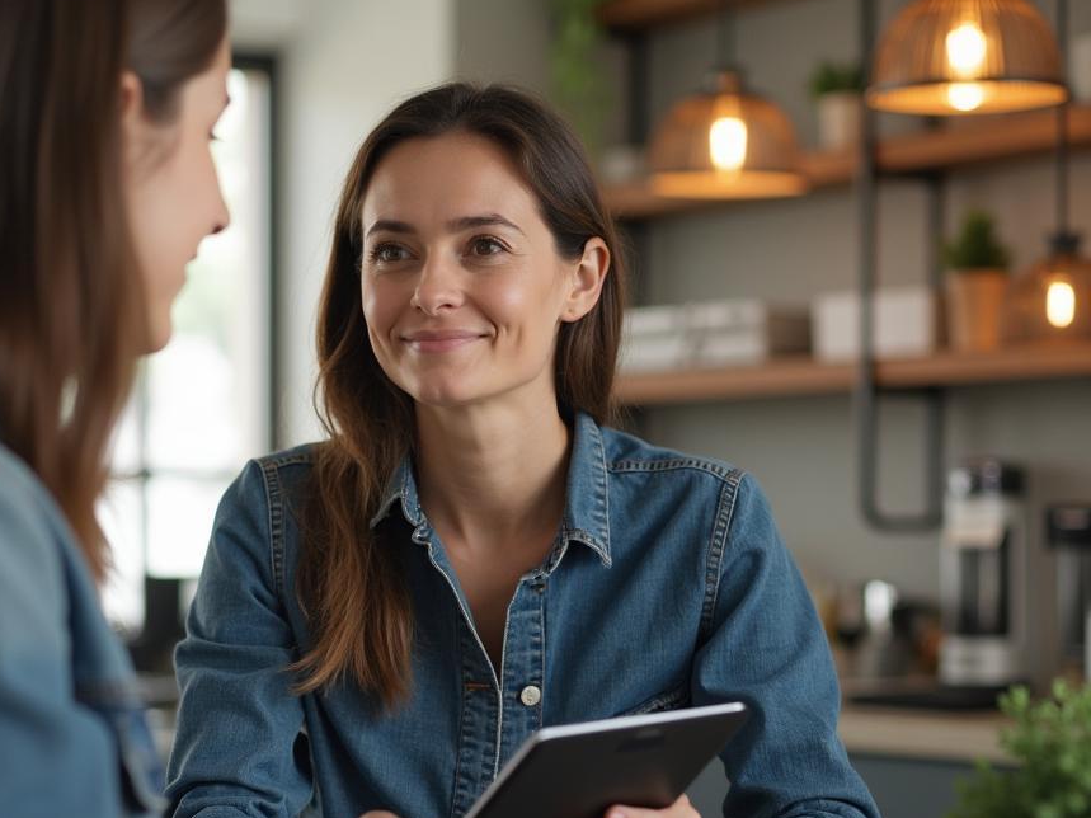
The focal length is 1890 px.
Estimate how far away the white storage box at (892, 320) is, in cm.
408.6
